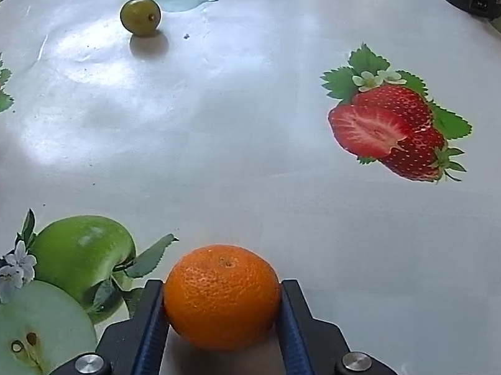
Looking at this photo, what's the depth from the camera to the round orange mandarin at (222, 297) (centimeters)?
10.3
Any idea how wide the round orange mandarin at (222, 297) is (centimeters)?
3.4
